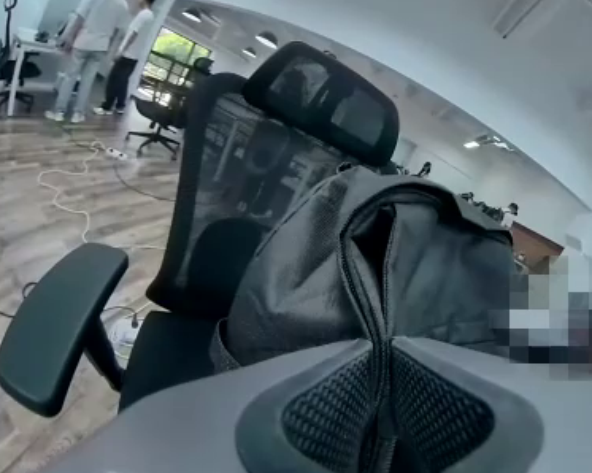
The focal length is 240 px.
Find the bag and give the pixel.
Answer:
(421, 269)

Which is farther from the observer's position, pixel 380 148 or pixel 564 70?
pixel 564 70

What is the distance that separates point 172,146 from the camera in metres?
2.787

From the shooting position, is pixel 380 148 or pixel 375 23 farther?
pixel 375 23

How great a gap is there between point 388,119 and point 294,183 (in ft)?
0.851

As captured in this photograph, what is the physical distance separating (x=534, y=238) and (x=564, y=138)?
6.079ft

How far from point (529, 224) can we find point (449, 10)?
3586mm

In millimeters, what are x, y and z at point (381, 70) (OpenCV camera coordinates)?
(926, -2052, 2422)

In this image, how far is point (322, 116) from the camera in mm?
489

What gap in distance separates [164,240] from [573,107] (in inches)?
175.64

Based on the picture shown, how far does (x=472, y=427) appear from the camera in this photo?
0.048m

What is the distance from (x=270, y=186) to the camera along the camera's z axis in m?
0.539

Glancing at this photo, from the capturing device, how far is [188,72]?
246.6 cm

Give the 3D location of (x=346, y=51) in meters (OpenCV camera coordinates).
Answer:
(0.491, -2.332, 2.512)

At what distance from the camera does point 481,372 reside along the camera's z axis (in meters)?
0.055

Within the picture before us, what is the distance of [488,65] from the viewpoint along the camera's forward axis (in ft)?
5.771

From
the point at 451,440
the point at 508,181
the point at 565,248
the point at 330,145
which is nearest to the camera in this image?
the point at 451,440

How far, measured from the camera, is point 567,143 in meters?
1.594
